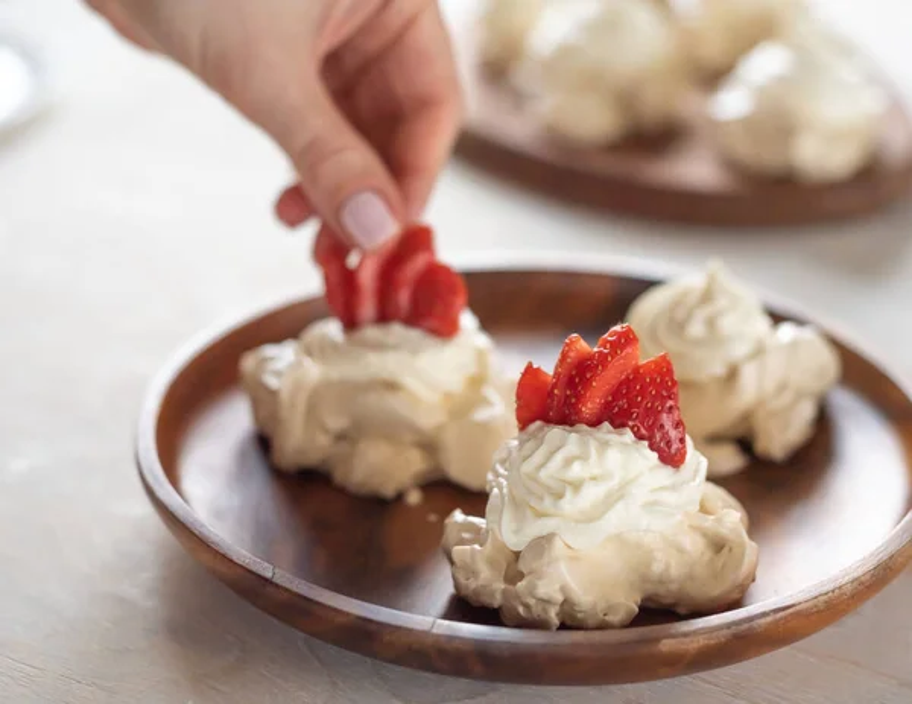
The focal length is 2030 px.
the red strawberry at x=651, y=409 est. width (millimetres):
18
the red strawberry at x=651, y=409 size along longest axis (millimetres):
27
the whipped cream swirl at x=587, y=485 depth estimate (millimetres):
515
